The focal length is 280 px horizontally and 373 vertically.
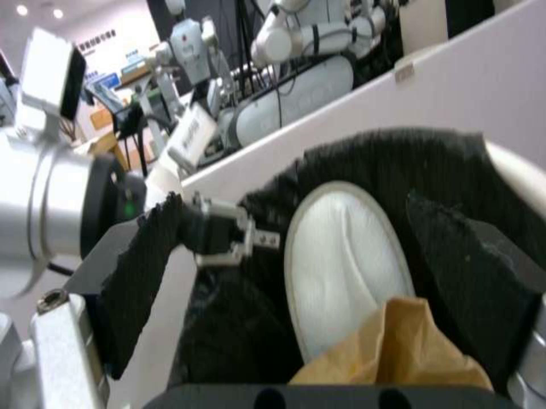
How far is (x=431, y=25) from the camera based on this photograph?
1.53 meters

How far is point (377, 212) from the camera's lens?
25.9 centimetres

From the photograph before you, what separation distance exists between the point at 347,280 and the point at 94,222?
20.9cm

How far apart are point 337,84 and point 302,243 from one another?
3.138ft

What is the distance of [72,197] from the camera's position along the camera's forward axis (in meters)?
0.18

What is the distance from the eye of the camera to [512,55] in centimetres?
63.1

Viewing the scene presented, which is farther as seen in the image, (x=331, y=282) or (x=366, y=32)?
(x=366, y=32)

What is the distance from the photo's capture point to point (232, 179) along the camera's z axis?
0.54 m

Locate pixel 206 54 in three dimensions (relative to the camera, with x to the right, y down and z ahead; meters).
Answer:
(-0.531, -0.889, 2.180)

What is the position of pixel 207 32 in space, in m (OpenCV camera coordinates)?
(-0.481, -0.944, 2.007)

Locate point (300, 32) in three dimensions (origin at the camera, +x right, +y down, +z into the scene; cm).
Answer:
(9.3, -44.5, 94.8)

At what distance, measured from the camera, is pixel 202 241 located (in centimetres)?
24.8

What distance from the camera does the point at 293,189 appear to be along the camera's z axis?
27.4cm

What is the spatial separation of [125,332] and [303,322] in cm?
21.5

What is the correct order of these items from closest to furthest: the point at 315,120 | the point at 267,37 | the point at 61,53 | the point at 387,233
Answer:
the point at 61,53
the point at 387,233
the point at 315,120
the point at 267,37

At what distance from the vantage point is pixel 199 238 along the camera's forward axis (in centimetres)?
24.7

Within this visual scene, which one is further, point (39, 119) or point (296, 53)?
point (296, 53)

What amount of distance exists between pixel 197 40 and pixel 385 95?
1.91m

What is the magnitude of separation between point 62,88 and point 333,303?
0.790 feet

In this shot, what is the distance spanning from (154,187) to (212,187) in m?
0.31

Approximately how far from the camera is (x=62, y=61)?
164mm

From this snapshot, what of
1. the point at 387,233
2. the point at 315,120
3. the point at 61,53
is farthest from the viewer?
the point at 315,120

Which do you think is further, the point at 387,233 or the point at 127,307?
the point at 387,233
